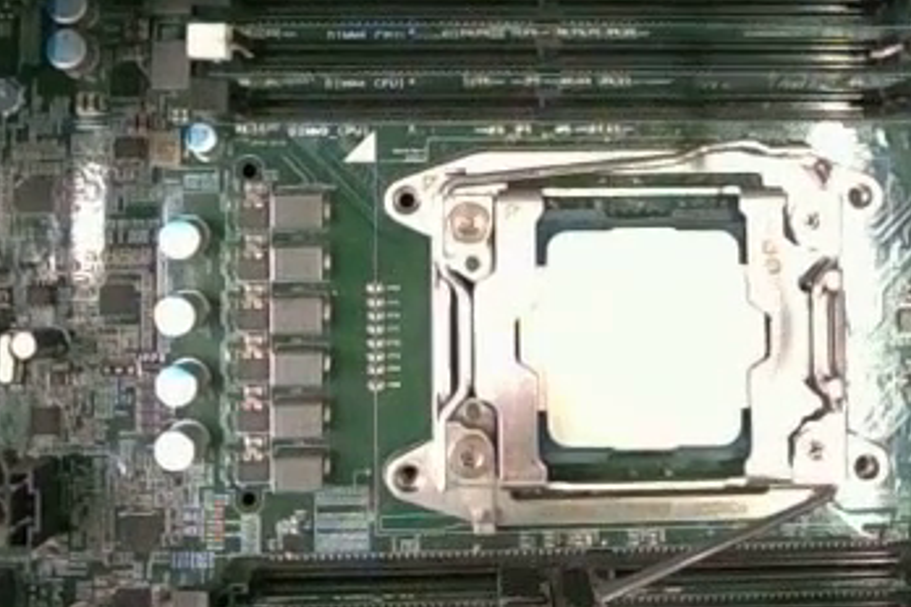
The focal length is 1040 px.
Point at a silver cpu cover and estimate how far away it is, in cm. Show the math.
Location: (640, 307)
Edges: (432, 340), (843, 330)
Span in the image = √((843 − 432)² + (340 − 330)²) = 411 px
Actual span ≈ 8.3 cm
Distance from the camera = focal length × actual span / span in the image = 1040 × 8.3 / 411 = 21.0 cm
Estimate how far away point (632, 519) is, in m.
0.210
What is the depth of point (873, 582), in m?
0.208
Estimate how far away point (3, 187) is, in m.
0.209
